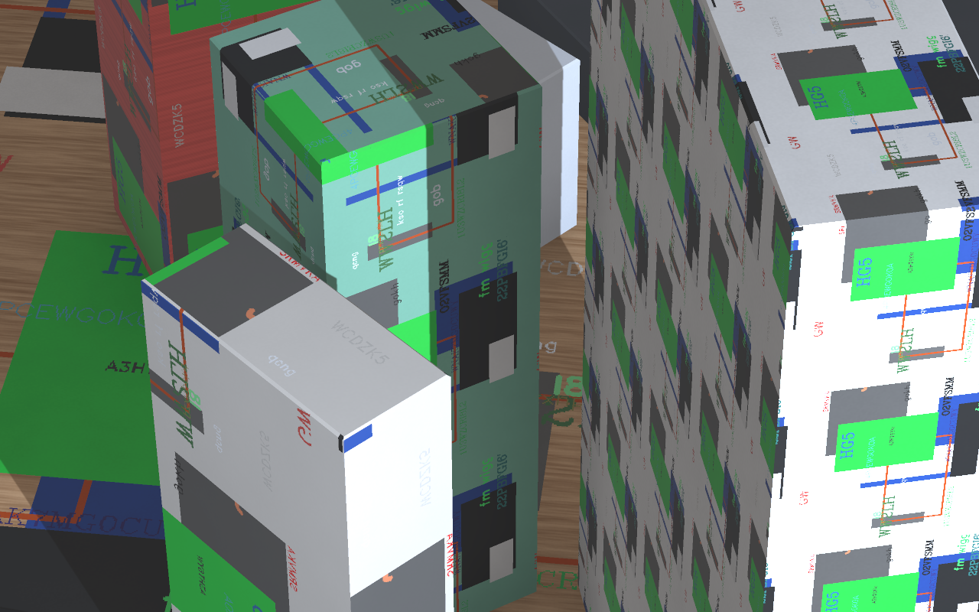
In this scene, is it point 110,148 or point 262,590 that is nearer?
point 262,590

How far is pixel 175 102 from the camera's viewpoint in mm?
1109

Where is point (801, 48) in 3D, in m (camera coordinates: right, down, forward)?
(0.072, -0.060, 0.755)

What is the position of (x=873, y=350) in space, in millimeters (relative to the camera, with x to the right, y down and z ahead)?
(86, 10, 734)

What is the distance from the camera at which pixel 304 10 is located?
961 millimetres

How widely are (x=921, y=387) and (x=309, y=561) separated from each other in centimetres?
22.0

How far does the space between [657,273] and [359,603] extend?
0.123m

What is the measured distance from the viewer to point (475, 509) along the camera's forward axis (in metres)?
1.029

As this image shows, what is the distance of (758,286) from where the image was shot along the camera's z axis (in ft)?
2.449

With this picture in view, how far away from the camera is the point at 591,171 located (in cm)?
95.2

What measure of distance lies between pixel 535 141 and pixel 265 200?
81 mm

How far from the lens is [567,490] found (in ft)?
3.637

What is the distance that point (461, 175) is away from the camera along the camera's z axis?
3.077 feet

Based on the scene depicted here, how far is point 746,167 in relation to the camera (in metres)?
0.744

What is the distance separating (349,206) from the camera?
92.1 centimetres

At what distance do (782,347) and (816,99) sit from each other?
5.8 centimetres

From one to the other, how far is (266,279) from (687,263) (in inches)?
5.26

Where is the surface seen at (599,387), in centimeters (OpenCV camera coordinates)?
(3.3, 2.5, 98.4)

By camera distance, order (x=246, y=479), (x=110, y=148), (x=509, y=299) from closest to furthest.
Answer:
1. (x=246, y=479)
2. (x=509, y=299)
3. (x=110, y=148)

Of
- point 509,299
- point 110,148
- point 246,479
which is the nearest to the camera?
point 246,479

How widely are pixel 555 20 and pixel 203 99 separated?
19.2 cm
